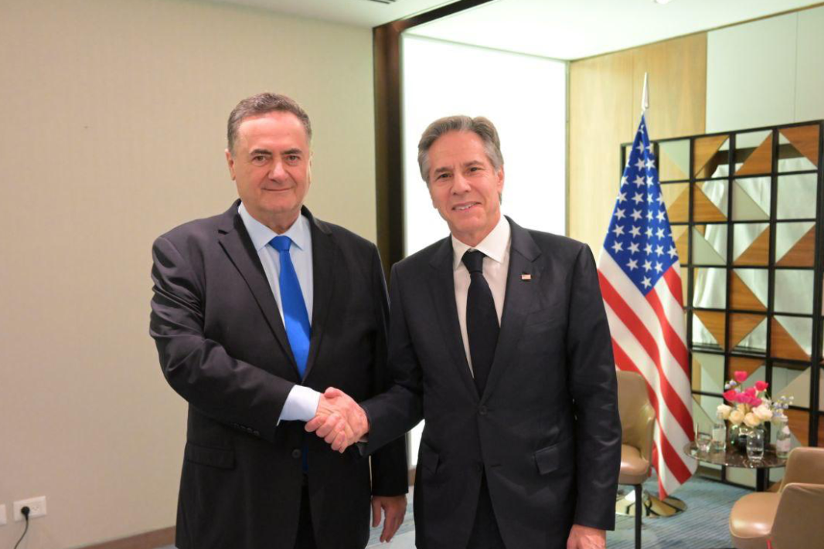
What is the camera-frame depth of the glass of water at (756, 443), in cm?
383.6
